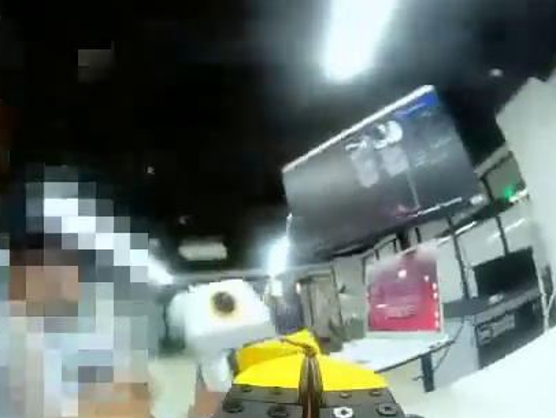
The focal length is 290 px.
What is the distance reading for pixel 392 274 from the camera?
2.524 feet

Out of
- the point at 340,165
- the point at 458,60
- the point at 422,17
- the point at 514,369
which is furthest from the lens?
the point at 458,60

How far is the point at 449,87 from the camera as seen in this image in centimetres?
204.6

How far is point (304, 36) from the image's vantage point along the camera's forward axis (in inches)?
66.52

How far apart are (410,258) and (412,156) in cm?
27.0

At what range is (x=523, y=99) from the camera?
189.7cm

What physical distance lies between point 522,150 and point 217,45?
110.24 inches

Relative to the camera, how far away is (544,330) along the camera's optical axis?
1.50 meters

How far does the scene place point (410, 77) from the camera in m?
2.00

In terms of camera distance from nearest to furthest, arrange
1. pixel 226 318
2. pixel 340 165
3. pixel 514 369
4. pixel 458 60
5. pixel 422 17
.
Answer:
1. pixel 226 318
2. pixel 514 369
3. pixel 340 165
4. pixel 422 17
5. pixel 458 60

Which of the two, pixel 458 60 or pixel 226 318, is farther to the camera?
pixel 458 60

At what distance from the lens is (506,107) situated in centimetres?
214.0

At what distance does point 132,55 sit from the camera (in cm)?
164.6

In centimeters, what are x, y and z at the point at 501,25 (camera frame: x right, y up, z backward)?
(162.6, 144.0, -135.6)

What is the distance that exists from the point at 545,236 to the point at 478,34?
6.029 feet

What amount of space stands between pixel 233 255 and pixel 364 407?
460.3 centimetres

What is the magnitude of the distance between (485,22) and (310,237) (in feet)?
6.87

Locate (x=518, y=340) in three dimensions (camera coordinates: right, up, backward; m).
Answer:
(1.929, -1.074, -1.566)

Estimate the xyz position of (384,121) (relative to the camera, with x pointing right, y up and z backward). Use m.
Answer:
(0.297, 0.253, -0.760)

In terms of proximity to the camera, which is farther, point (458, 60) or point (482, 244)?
point (482, 244)

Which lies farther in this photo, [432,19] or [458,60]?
[458,60]

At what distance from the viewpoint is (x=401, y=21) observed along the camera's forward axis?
5.067ft

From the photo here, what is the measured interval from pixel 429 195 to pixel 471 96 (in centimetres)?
227.7
